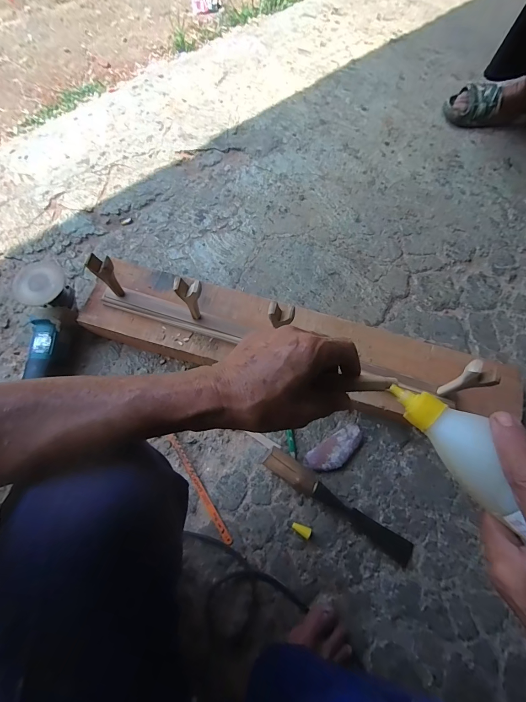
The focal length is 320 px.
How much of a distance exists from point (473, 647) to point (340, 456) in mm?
333

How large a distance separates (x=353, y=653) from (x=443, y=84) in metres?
1.41

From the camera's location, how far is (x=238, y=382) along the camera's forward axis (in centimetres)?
23.5

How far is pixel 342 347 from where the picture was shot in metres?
0.26

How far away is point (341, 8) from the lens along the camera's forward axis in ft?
3.48

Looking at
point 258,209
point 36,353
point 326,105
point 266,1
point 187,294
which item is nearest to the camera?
point 187,294

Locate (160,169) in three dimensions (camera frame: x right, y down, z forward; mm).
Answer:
(-265, -466, 796)

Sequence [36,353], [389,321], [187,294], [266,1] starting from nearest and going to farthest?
[187,294], [36,353], [389,321], [266,1]

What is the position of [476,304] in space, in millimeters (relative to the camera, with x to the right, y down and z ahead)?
(472, -105, 714)

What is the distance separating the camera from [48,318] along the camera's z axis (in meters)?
0.58

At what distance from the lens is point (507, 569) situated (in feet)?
0.73

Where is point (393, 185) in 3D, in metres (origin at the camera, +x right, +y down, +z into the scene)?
(0.332, -0.428, 0.817)

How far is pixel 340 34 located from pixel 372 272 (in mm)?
885

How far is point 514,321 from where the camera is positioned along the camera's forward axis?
2.306 ft

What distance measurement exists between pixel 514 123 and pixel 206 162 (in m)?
0.87

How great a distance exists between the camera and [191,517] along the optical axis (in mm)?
550

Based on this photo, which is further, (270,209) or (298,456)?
(270,209)

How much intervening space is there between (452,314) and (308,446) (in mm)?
435

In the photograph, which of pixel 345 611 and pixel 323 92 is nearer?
pixel 345 611

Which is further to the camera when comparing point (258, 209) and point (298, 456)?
point (258, 209)

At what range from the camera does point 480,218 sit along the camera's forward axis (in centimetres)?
79.2

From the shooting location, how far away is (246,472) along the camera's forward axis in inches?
22.66

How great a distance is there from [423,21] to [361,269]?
3.378 ft
